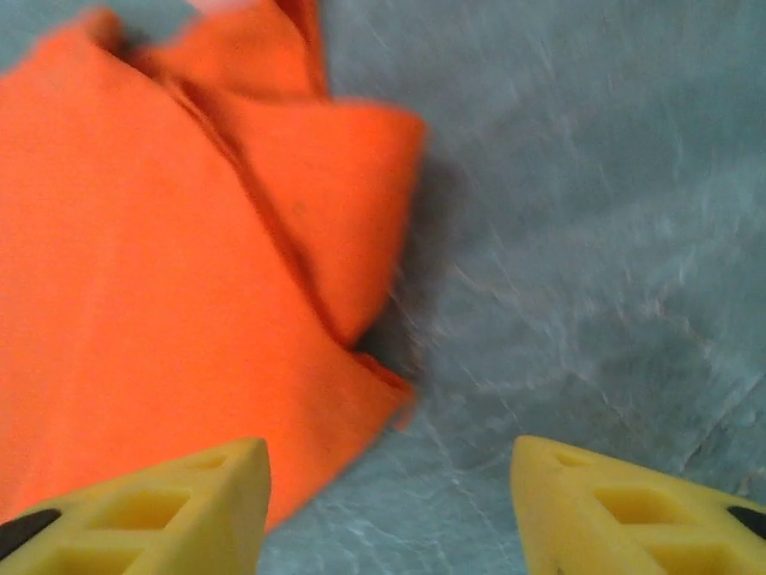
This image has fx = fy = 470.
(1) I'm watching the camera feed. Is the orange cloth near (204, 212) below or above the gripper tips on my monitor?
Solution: above
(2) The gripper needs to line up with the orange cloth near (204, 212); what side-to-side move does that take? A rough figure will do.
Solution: 64 millimeters to the left
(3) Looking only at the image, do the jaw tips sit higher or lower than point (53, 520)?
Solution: higher
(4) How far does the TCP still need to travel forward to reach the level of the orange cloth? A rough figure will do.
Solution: roughly 87 millimeters
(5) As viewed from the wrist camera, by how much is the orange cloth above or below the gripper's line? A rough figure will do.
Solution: 24 millimeters up
